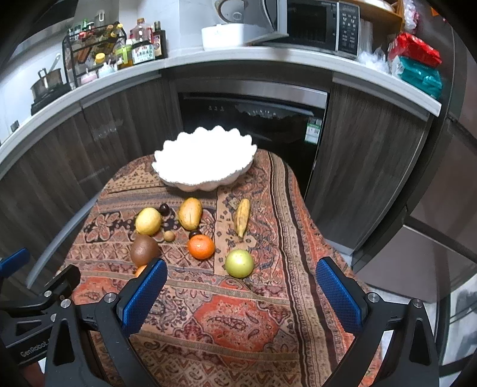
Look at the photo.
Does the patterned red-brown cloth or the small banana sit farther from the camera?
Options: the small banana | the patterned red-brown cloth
the small banana
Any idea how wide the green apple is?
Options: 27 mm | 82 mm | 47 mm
47 mm
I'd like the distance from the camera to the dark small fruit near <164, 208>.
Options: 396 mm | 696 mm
396 mm
